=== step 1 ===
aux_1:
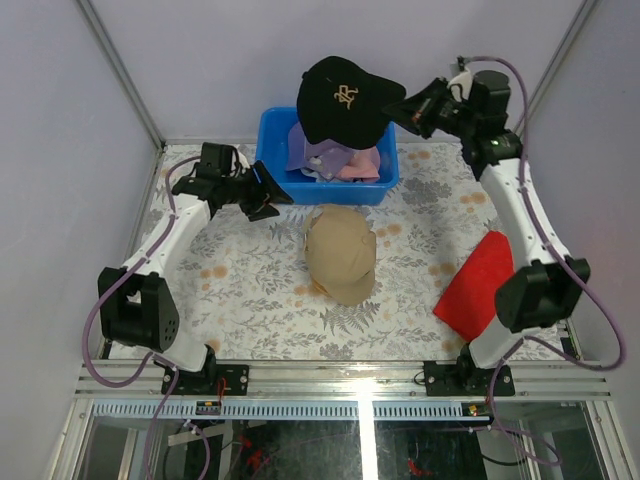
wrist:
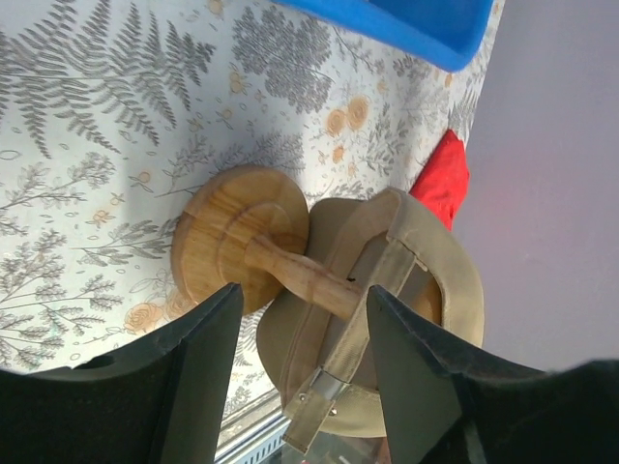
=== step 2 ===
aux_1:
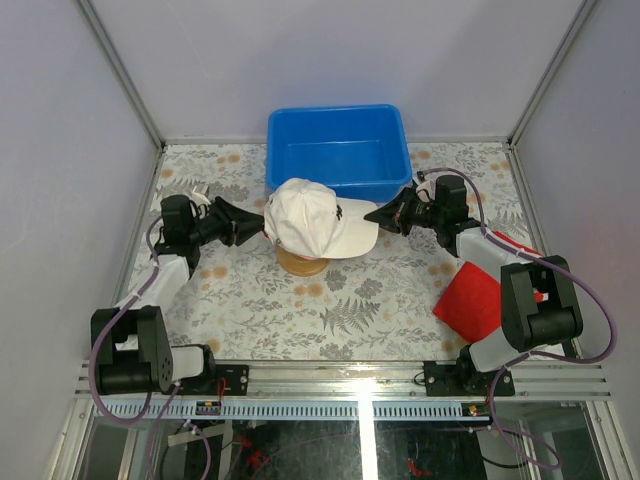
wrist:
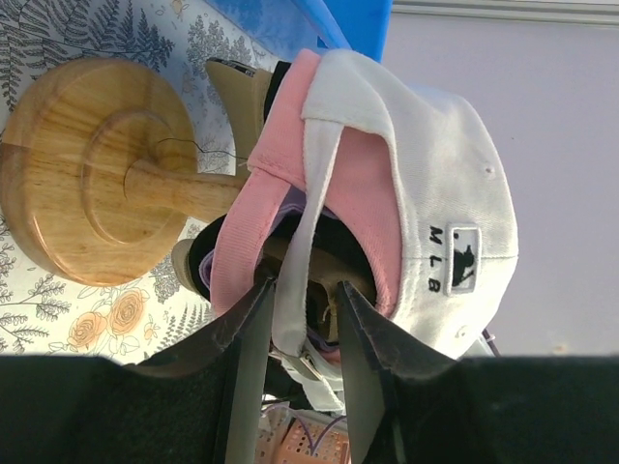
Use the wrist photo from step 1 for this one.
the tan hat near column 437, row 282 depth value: 21.4 cm
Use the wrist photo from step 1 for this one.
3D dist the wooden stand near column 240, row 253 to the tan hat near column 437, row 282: 19.5 cm
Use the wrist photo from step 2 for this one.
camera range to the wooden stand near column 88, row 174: 22.1 cm
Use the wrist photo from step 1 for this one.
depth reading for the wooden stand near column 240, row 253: 35.1 cm
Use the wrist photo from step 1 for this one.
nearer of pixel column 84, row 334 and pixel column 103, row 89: pixel column 103, row 89
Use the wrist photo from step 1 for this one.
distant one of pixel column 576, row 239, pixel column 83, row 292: pixel column 576, row 239
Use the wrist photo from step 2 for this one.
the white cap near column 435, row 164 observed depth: 15.7 cm
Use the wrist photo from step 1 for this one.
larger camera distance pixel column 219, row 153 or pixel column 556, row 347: pixel column 556, row 347
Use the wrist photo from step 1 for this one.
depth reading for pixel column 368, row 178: 51.7 cm
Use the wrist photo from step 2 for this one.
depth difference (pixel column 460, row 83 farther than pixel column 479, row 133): 65.9 cm
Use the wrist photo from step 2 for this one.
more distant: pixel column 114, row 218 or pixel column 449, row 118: pixel column 114, row 218
